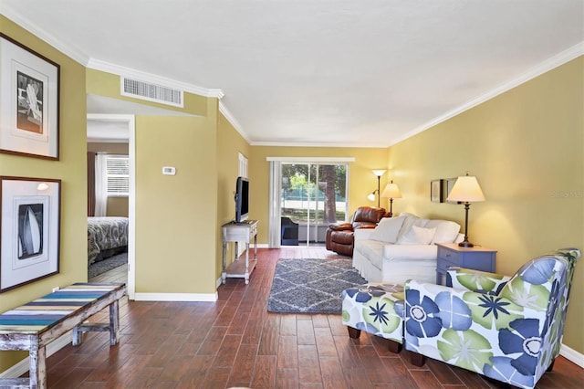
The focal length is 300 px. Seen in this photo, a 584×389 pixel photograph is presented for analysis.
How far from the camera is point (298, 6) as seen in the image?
187cm

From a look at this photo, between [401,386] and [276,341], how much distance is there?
3.48 ft

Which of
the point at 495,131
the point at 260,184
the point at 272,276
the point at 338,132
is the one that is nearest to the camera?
the point at 495,131

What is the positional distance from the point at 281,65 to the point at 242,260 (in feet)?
11.1

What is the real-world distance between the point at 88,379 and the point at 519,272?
2956mm

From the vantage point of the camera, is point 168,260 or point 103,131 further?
point 103,131

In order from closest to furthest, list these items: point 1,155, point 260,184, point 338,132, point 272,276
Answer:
point 1,155
point 272,276
point 338,132
point 260,184

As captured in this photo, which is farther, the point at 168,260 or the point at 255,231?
the point at 255,231

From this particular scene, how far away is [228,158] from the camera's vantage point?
453 cm

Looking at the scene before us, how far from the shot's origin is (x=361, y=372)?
2.22 meters

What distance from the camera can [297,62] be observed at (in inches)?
105

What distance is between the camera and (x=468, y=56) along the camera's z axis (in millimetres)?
2496

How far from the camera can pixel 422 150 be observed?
5172 millimetres

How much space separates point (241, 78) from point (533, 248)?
3.19 m

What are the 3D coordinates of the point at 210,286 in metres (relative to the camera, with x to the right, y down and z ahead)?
(-0.96, 1.08, 3.59)

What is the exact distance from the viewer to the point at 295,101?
151 inches

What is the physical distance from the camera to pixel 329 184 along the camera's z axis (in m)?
7.06

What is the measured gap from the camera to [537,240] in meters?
2.70

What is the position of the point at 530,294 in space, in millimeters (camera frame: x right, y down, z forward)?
(1441, 604, 1839)

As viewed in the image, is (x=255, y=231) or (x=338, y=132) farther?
(x=338, y=132)

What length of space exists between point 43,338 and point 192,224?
1.93 m

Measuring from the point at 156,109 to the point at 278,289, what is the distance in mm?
2614

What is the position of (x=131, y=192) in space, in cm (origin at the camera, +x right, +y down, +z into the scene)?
(-186, -3, 354)
